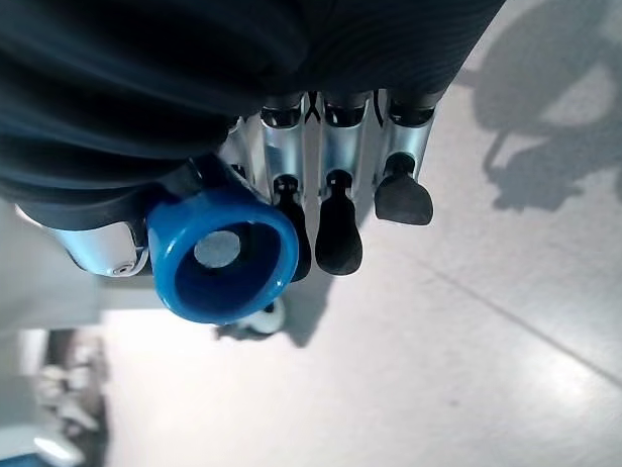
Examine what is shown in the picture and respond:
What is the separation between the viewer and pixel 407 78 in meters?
0.09

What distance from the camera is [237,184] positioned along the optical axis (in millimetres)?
88

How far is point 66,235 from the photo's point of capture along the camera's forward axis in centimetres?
8.4

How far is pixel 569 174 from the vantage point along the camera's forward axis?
399mm

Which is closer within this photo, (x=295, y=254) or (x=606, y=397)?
(x=295, y=254)

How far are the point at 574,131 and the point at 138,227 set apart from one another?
49.6cm

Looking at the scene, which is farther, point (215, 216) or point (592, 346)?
point (592, 346)

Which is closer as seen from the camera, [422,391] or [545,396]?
[545,396]

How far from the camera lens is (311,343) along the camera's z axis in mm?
606

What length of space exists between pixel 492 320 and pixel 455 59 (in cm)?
41.6

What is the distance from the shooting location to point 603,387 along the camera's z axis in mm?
341

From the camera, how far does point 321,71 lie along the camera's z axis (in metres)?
0.09

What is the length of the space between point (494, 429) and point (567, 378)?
10.7cm

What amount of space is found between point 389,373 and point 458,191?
0.965ft

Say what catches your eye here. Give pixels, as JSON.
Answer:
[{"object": "blue plastic handle", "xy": [225, 254]}]

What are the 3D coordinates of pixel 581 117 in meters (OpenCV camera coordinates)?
(0.322, -0.137, 0.402)

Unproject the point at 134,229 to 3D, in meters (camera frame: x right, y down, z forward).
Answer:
(-0.050, -0.001, 0.090)

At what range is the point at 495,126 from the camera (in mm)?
460
